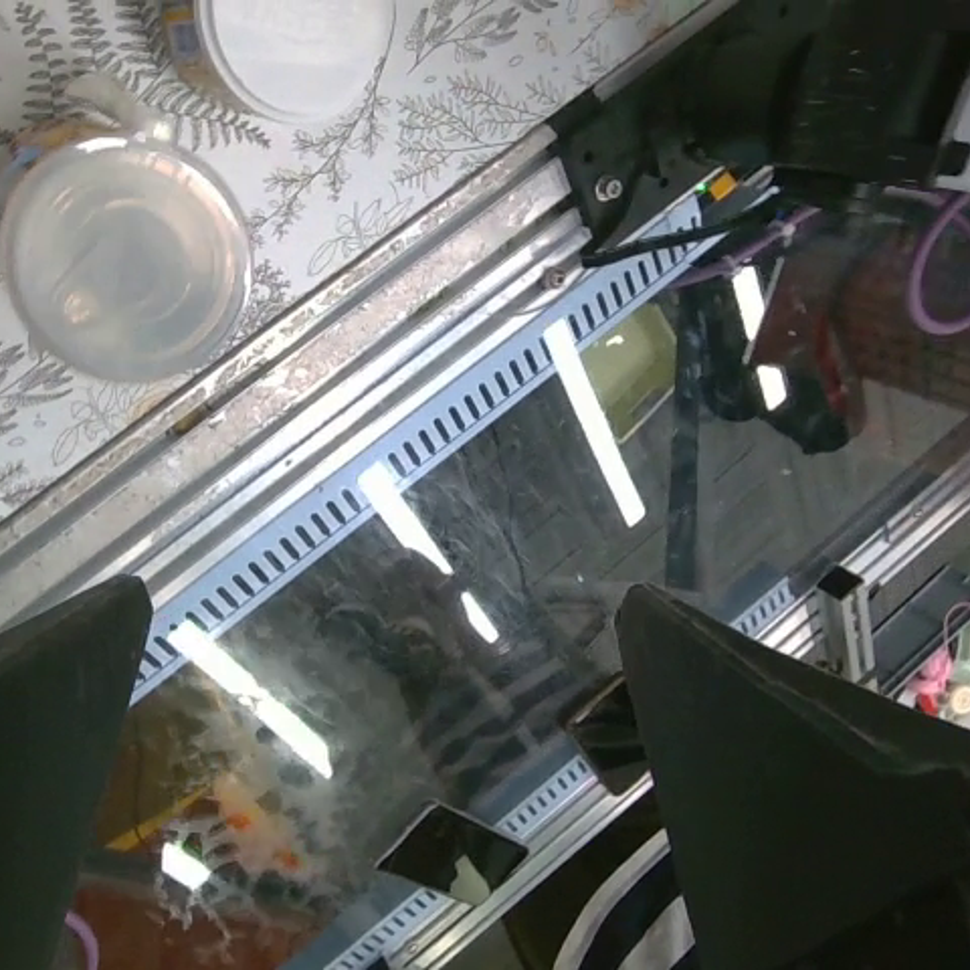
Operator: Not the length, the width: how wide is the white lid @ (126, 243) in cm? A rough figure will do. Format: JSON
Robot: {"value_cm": 6}
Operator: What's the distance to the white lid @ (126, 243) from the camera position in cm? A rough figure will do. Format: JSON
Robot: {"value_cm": 21}
